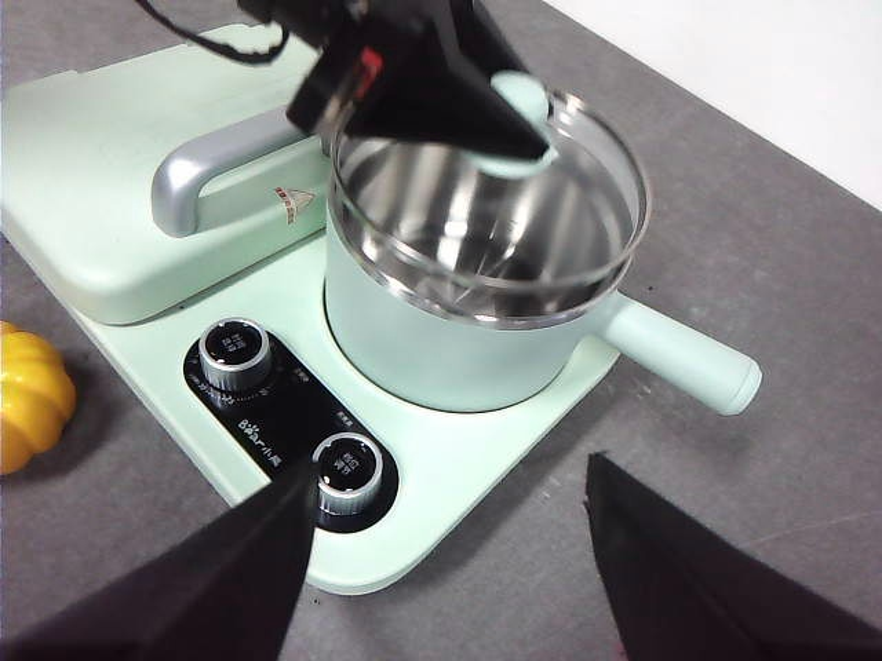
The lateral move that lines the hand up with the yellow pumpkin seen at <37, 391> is 0.21 m left.
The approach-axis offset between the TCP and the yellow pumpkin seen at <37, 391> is 0.17 m.
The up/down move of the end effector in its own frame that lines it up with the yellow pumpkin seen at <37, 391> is 0.07 m down.
